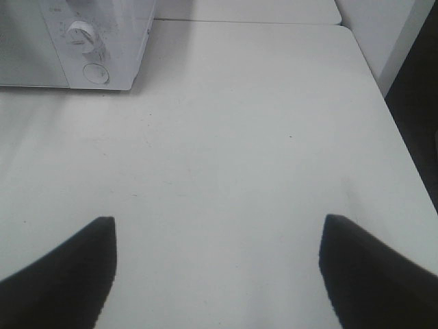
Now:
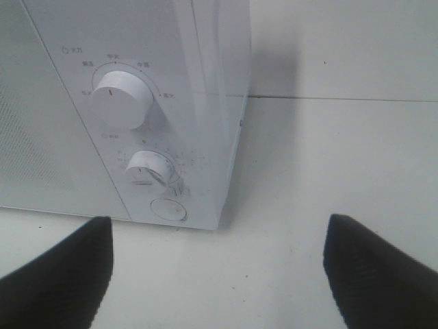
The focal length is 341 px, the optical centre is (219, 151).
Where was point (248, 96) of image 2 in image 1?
[155, 19]
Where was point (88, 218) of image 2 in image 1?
[35, 89]
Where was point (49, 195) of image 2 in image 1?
[6, 67]
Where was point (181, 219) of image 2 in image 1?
[105, 82]
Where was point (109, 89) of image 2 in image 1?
out of view
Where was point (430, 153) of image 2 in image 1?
[272, 52]
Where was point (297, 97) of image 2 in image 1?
[191, 20]
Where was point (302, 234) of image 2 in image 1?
[188, 94]
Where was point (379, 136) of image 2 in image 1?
[243, 43]
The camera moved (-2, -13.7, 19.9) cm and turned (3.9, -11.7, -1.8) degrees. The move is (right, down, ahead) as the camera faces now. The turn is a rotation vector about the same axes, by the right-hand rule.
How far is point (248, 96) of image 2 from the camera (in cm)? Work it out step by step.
Match in image 1: (155, 19)
Lens distortion: small
Corrected for the turn = (155, 19) rotated by (-3.9, 11.7, 1.8) degrees = (230, 46)
Parallax in y = 46 − 96 = -50 px
Pixels from centre = 46 − 151 = -105 px
Depth = (focal length × move down − pixels from centre × move ahead) / parallax = (341 × (-13.7) − (-105) × 19.9) / (-50) = (-4671.7 − (-2089.5)) / (-50) = -2582.2 / (-50) = 51.6 cm
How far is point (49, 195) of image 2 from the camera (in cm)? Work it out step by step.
Match in image 1: (6, 67)
Lens distortion: small
Corrected for the turn = (6, 67) rotated by (-3.9, 11.7, 1.8) degrees = (97, 93)
Parallax in y = 93 − 195 = -102 px
Pixels from centre = 93 − 151 = -58 px
Depth = (focal length × move down − pixels from centre × move ahead) / parallax = (341 × (-13.7) − (-58) × 19.9) / (-102) = (-4671.7 − (-1154.2)) / (-102) = -3517.5 / (-102) = 34.5 cm
